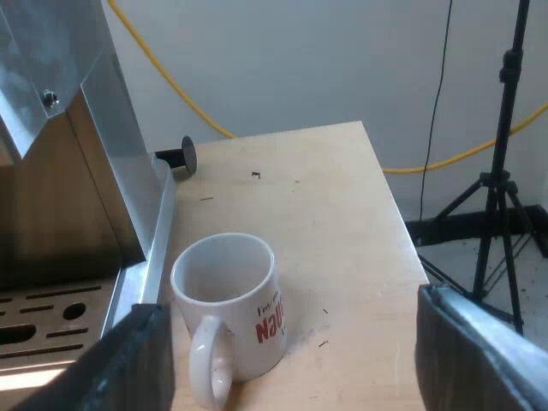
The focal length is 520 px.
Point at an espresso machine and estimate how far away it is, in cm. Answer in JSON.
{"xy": [88, 199], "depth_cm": 44.8}
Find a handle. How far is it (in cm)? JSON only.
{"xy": [210, 361], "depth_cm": 36.0}
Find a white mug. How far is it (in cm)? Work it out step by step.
Location: (225, 274)
Edges: (216, 235), (243, 380)
Size in the image = sqrt((243 - 216)^2 + (380 - 235)^2) = 147 px
Real size ≈ 12.1 cm
Distance = focal length * real size / size in the image = 520 * 12.1 / 147 = 42.8 cm
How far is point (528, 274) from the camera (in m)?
1.561
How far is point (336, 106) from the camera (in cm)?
129.9
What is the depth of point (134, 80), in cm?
121.8
